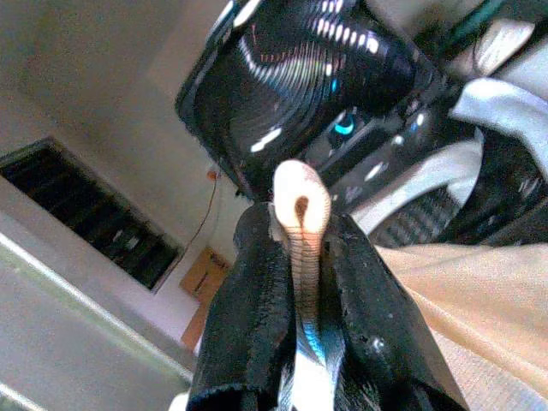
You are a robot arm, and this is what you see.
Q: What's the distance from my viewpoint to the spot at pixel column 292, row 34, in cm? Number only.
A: 68
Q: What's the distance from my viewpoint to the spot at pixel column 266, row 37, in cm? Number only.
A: 70
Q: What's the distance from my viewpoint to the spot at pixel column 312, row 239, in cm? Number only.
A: 8
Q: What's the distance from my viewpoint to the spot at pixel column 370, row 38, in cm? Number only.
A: 64
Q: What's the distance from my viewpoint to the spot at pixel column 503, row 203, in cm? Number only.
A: 42
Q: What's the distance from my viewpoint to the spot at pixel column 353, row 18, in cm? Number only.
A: 63
